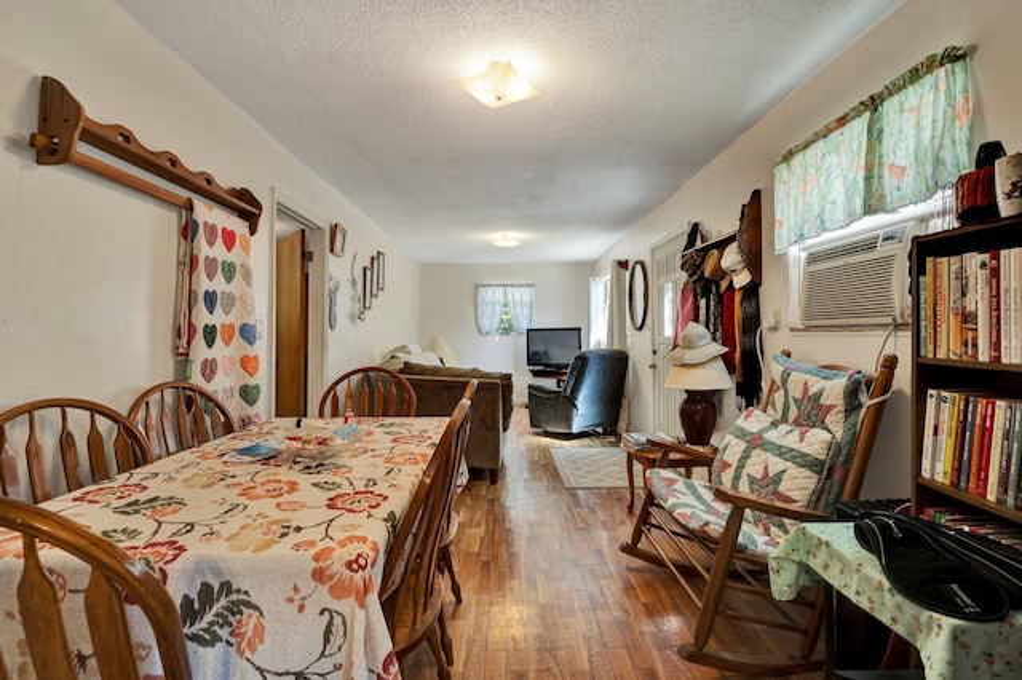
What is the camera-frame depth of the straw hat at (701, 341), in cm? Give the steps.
Edges: (706, 328), (671, 365)
Physical size across the view ≈ 28.5 cm
Size in the image = √((706 − 671)² + (365 − 328)²) = 51 px
Focal length ≈ 470 px
Distance = focal length × physical size / size in the image = 470 × 28.5 / 51 = 262.6 cm
